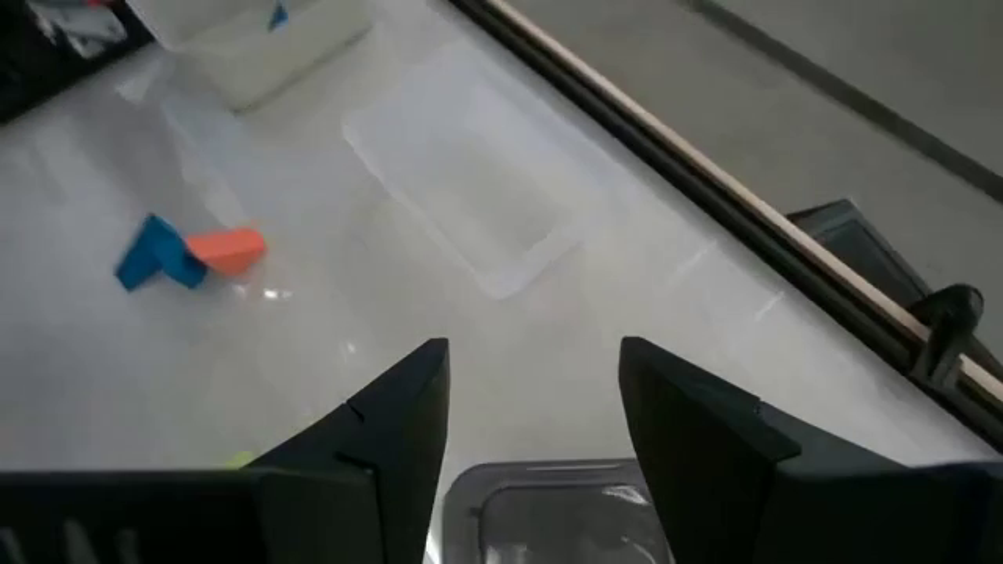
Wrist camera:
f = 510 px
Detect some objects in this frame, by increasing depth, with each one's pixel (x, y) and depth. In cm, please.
- gray plastic tray: [549, 511], 33.3 cm
- black clamp: [952, 314], 33.7 cm
- orange block: [229, 253], 39.9 cm
- blue block: [157, 246], 40.5 cm
- clear plastic container: [502, 180], 43.8 cm
- clear plastic container: [232, 44], 51.8 cm

